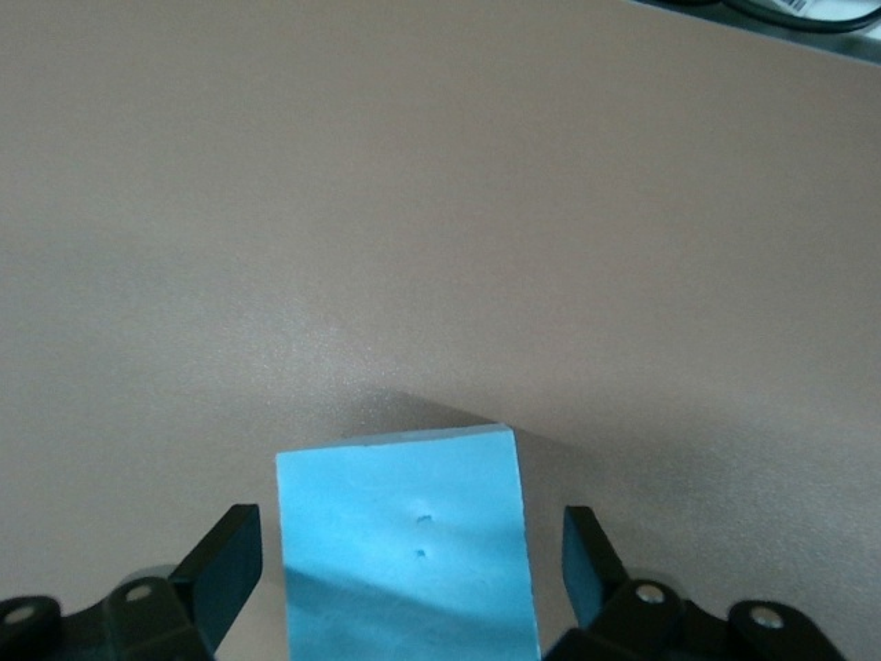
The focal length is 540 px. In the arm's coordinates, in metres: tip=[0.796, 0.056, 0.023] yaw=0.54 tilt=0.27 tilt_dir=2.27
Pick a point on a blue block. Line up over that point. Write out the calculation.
Blue block: pixel (401, 580)
Spot straight below the gripper: (411, 538)
Gap right in the image ≈ 0.001 m
Gap up in the image ≈ -0.004 m
Image right, in the arm's axes = (cos(yaw), sin(yaw)) = (cos(0.54), sin(0.54)) = (0.858, 0.514)
Image up, in the arm's axes = (-sin(yaw), cos(yaw)) = (-0.514, 0.858)
Move = gap right × image right + gap up × image up = 0.001 × (0.858, 0.514) + (-0.004) × (-0.514, 0.858) = (0.003, -0.003) m
Goal = tip + move = (0.796, 0.056) + (0.003, -0.003) = (0.799, 0.053) m
Length of the move = √(0.003² + (-0.003)²) = 0.004 m
Lined up to begin with (within 0.02 m)? 0.004 < 0.02, so yes
